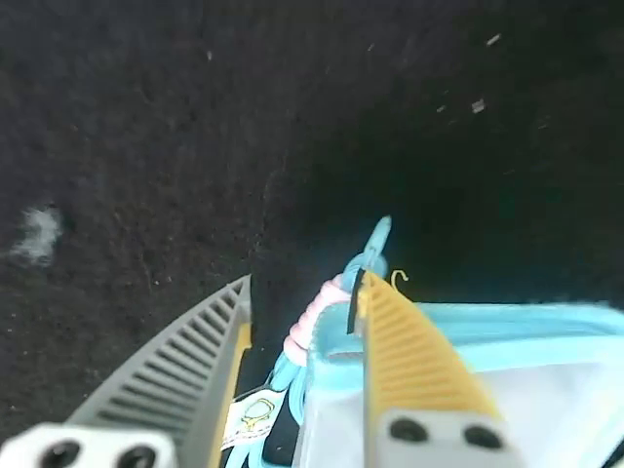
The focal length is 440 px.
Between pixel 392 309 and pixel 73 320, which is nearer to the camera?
pixel 392 309

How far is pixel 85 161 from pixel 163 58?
46 mm

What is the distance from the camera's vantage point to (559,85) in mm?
152

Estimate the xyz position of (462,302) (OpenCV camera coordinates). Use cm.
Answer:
(6.0, 2.8, 17.7)

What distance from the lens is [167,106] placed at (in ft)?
0.503

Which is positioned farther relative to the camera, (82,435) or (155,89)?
(155,89)

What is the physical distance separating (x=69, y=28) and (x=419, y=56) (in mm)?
116

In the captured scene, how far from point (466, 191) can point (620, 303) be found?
0.267 feet

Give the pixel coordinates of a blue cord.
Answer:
[370, 256]

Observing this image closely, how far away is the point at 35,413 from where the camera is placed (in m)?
0.193

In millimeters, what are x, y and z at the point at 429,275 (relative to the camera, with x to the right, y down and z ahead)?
(46, 17, 173)

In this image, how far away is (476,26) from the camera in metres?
0.147

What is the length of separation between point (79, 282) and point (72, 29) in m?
0.091

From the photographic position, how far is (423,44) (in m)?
0.148

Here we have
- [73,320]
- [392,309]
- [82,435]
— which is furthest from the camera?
[73,320]

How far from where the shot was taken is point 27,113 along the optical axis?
15.3cm

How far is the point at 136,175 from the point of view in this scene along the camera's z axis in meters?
0.160

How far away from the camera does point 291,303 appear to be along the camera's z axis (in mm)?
177
